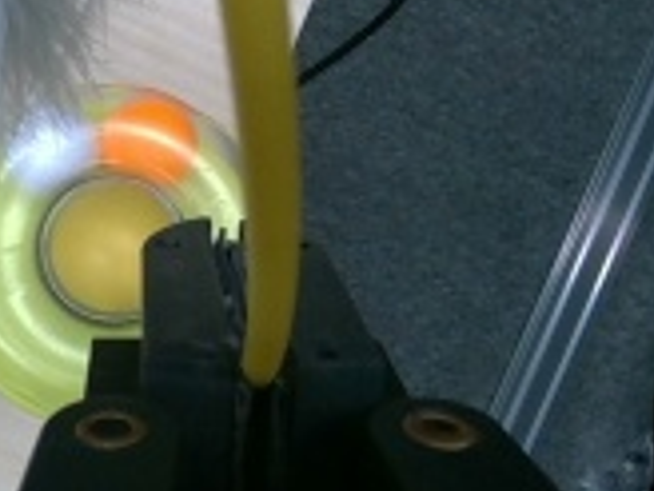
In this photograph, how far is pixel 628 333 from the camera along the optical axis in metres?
1.304

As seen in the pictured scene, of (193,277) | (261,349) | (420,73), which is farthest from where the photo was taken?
(420,73)

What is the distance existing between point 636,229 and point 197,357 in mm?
1285

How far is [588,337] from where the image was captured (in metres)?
1.282

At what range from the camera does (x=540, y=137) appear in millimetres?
1236

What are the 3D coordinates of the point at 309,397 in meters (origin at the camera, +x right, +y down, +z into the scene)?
(-0.002, 0.014, 0.080)

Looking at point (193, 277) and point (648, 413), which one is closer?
point (193, 277)

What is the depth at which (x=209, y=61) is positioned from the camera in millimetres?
404

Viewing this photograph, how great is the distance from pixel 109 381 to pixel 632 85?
128.3 cm

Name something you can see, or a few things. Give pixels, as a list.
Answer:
- orange ball [153, 129]
- yellow stem [249, 41]

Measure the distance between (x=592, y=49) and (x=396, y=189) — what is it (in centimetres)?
33.2

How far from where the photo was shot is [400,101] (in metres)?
1.164

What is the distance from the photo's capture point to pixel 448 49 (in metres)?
1.181

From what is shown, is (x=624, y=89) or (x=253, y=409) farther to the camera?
(x=624, y=89)

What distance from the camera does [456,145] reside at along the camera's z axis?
1.196 metres

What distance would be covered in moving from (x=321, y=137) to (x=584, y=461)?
23.13 inches

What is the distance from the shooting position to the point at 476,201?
121.1 centimetres

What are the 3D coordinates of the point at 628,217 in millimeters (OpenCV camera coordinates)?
(400, -38, 1290)
